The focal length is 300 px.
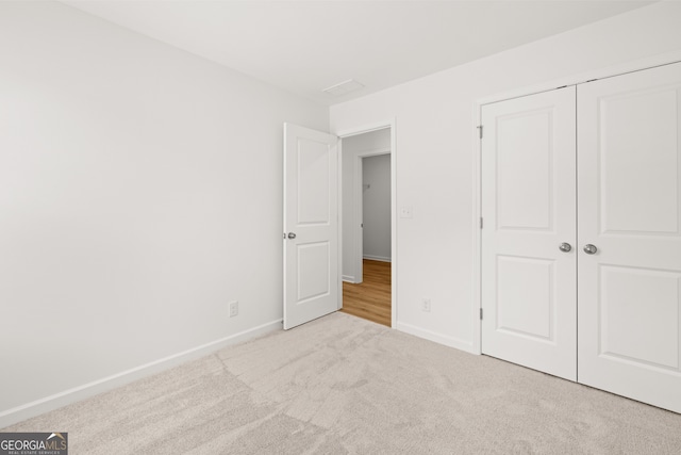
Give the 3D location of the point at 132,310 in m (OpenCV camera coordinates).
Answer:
(-1.51, 0.60, 2.16)

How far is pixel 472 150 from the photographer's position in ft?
8.30

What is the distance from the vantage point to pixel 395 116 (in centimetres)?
305

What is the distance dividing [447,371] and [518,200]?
1.43 meters

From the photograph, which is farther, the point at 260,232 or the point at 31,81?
the point at 260,232

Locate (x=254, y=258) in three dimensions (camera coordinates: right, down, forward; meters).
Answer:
(-0.84, 0.30, 2.94)

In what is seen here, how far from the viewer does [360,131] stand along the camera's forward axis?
3.43 m

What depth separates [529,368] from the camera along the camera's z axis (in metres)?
2.31

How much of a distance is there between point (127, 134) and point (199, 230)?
2.81ft

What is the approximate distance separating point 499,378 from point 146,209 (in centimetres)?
289

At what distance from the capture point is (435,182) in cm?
278

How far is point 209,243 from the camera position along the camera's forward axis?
2.58m

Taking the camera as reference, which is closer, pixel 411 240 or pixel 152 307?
pixel 152 307

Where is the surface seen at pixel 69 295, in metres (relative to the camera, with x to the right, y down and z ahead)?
(-1.73, 0.43, 1.90)

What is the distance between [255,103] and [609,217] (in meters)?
3.00

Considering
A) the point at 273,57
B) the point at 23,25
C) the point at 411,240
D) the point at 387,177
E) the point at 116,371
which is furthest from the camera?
the point at 387,177

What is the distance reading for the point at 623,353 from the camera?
195cm

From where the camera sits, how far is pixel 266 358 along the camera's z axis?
2475mm

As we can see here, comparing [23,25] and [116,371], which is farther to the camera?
[116,371]

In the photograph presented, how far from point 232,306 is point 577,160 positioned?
2986 millimetres

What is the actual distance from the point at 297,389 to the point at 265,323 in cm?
111

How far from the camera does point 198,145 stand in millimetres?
2496

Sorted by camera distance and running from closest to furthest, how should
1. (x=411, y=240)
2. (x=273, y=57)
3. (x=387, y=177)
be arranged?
(x=273, y=57), (x=411, y=240), (x=387, y=177)
